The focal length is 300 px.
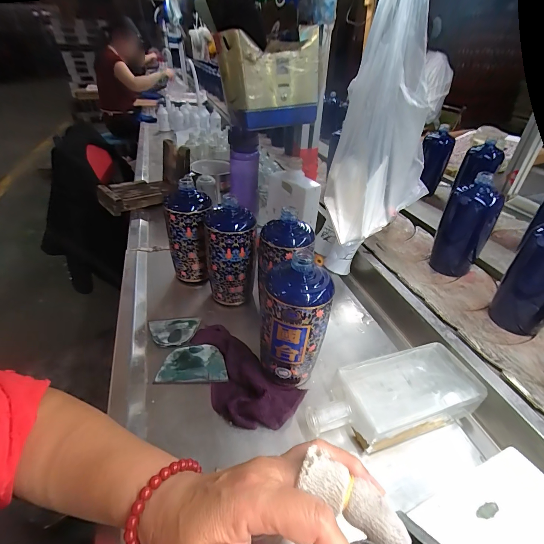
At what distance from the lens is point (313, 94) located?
526 mm

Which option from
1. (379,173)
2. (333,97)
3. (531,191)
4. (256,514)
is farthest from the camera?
(531,191)

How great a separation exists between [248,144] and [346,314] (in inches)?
17.95

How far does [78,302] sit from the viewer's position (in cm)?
147.2

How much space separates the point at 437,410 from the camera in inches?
13.88

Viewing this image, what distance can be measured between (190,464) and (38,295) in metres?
1.739

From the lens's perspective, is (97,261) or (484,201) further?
(97,261)

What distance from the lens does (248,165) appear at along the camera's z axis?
2.528 ft

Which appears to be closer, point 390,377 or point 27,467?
point 27,467

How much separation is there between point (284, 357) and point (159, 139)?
57.47 inches

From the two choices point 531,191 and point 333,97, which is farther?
point 531,191

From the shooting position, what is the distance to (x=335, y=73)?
1.786 feet

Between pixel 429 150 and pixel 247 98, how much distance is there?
636mm

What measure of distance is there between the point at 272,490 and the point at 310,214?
49.1 cm

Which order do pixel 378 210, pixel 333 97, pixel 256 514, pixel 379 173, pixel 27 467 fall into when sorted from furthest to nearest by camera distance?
pixel 333 97 → pixel 378 210 → pixel 379 173 → pixel 27 467 → pixel 256 514

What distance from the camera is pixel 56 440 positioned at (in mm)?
252

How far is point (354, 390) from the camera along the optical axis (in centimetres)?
36.3

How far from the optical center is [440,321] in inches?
18.61

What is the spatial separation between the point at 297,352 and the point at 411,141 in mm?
327

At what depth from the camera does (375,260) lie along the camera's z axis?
604 millimetres

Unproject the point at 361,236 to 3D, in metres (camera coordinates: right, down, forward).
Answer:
(0.138, -0.054, 0.459)

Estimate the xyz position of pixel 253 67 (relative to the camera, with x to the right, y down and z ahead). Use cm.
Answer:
(-3.0, -33.2, 48.6)

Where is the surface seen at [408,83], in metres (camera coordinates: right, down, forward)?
(0.170, -0.235, 0.372)
